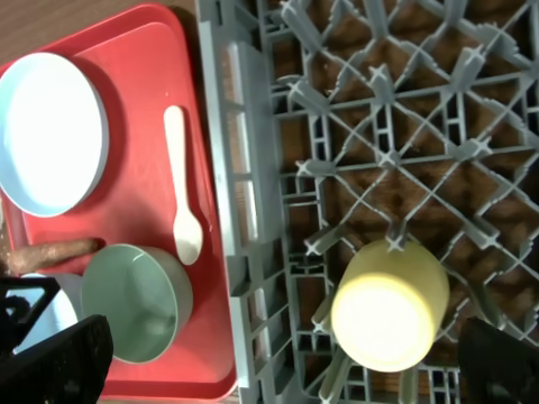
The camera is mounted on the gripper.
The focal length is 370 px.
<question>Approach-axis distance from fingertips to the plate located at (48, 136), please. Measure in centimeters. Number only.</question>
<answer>34.8</answer>
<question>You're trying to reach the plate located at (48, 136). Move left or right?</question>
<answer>left</answer>
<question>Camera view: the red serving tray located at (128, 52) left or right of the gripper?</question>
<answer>left</answer>
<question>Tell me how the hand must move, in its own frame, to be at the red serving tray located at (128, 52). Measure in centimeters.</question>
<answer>16.8 to the left, 5.6 up, 34.3 forward</answer>
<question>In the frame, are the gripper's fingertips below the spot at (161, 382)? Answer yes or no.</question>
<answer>No.</answer>
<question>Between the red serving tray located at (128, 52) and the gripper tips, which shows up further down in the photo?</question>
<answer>The gripper tips.</answer>
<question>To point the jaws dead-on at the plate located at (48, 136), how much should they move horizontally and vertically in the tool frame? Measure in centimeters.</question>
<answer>28.1 to the left, 3.7 down</answer>
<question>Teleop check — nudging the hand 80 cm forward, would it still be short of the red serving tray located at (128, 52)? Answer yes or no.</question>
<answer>No.</answer>
